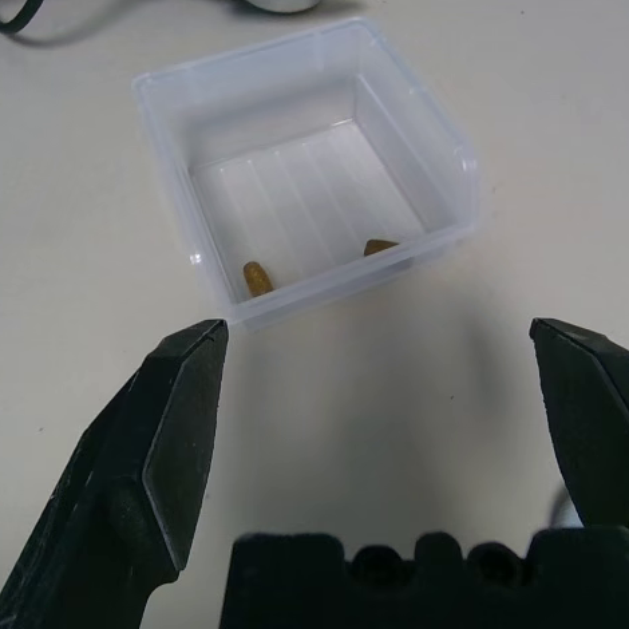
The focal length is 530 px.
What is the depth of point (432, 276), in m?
0.212
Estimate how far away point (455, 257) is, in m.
0.216
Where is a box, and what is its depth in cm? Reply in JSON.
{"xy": [305, 147], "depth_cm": 25.2}
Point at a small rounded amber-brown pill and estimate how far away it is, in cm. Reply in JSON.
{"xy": [257, 280], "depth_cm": 20.4}
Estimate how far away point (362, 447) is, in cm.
17.7
